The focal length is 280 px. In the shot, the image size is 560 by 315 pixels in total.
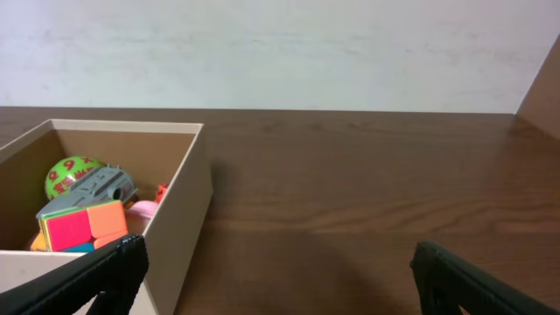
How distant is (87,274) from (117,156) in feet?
1.06

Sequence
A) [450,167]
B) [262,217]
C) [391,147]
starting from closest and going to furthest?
[262,217], [450,167], [391,147]

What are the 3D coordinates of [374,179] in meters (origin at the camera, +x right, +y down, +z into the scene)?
(0.143, 0.034, 0.415)

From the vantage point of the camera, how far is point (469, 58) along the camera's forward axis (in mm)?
567

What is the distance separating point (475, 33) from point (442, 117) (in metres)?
0.17

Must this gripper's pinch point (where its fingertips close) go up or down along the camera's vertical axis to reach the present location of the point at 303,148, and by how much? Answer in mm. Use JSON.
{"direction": "up", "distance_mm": 49}

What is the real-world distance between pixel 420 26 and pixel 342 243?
45.3 cm

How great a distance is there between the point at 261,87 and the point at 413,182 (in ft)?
1.13

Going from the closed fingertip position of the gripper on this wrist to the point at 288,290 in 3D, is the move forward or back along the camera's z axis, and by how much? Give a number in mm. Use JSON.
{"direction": "forward", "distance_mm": 171}

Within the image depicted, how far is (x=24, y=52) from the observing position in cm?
54.6

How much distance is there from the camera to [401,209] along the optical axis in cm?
36.3

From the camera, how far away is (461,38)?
547 millimetres

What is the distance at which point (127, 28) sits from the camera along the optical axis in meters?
0.52

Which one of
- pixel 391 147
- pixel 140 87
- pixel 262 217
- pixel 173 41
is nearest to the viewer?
pixel 262 217

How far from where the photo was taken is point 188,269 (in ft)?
0.93

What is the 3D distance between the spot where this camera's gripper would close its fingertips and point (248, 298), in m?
0.19

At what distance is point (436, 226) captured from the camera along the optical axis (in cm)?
33.9

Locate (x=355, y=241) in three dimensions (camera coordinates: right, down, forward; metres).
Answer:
(0.088, 0.095, 0.318)

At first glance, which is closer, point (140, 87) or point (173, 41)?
point (173, 41)

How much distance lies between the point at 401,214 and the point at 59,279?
0.36 metres

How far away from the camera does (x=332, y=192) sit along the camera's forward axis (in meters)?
0.39

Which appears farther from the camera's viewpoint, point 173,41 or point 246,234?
point 173,41

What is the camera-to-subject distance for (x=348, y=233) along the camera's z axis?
32.8 centimetres

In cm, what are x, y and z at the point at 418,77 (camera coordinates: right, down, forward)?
(29.3, -16.4, 58.6)

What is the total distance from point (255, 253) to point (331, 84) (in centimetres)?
40.6

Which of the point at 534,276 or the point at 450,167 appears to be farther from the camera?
the point at 450,167

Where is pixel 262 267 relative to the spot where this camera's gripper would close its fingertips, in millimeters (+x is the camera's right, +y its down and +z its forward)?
(-15, 77, 192)
